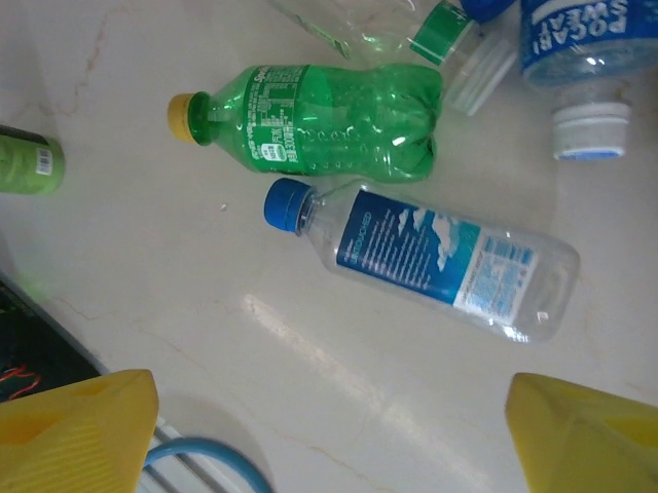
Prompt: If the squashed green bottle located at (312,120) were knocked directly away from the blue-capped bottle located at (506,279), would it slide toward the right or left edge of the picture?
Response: Left.

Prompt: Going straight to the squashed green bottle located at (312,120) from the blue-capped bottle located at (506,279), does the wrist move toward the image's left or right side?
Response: Left.

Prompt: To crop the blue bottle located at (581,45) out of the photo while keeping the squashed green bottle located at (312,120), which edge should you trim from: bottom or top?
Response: Top.

